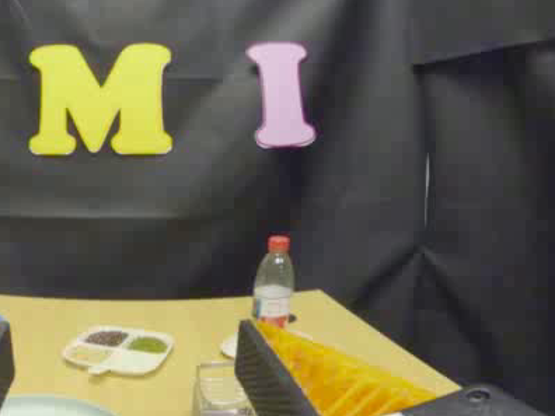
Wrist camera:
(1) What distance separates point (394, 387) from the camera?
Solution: approx. 10.8 cm
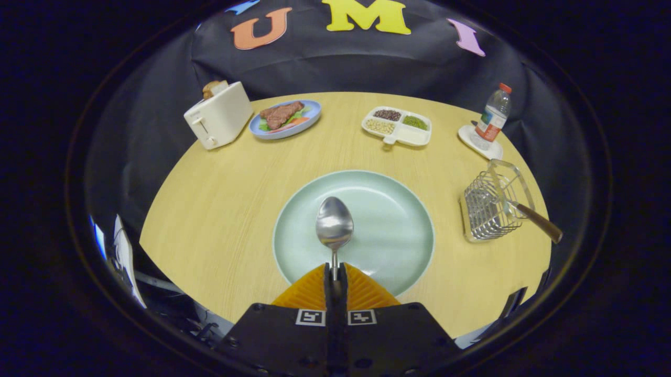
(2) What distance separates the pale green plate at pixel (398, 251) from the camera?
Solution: approx. 18.8 cm
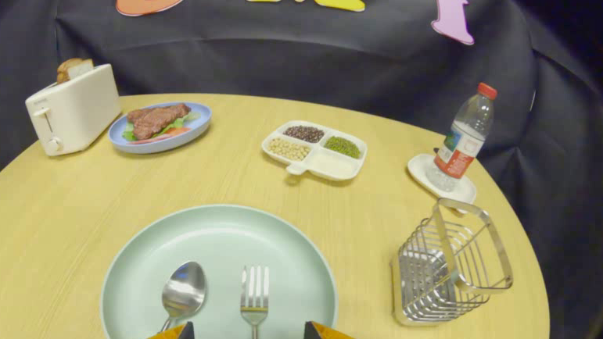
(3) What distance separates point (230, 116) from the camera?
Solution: approx. 53.0 cm
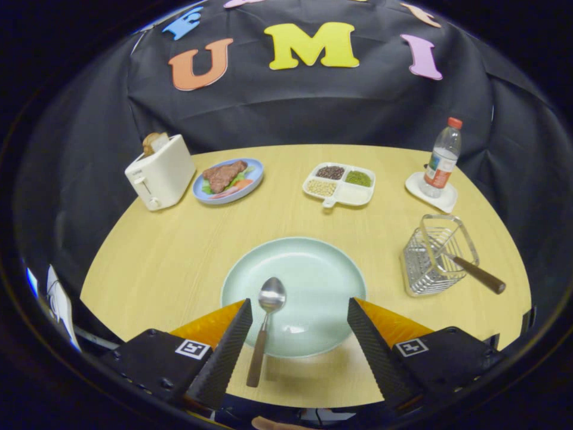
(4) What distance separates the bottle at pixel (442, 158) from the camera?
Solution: approx. 28.2 cm
